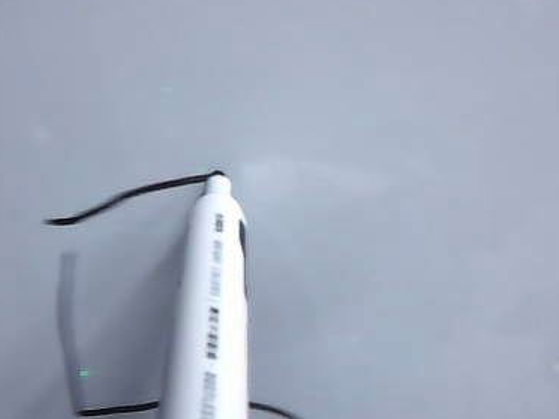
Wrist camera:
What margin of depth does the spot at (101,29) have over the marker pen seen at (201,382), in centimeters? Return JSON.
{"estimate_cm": 9.2}

